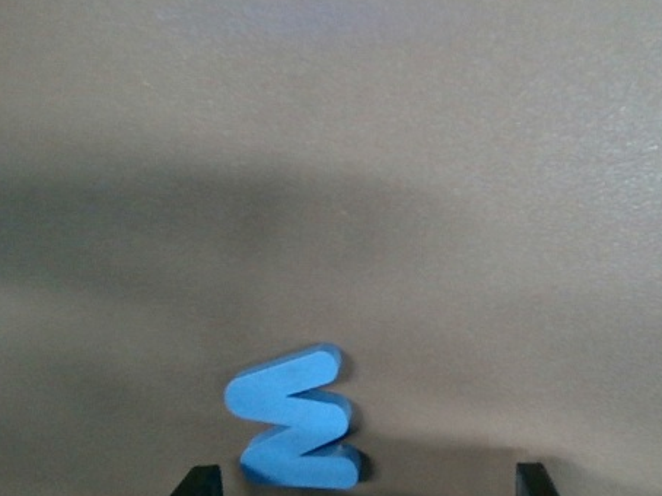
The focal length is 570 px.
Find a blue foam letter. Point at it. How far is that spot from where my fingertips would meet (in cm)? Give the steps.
Where the fingertips would meet: at (370, 477), depth ≈ 16.4 cm
Blue foam letter: at (298, 452), depth ≈ 15.1 cm
Ahead = object depth - fingertip depth = 15.1 - 16.4 = -1.3 cm
Right of the fingertips ≈ -1.8 cm
Down from the fingertips ≈ -1.1 cm
Total distance = √(ahead² + right² + down²) = √((-1.3)² + (-1.8)² + (-1.1)²) = 2.5 cm
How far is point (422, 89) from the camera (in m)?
0.142
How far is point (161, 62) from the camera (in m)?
0.144
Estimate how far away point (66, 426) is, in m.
0.160
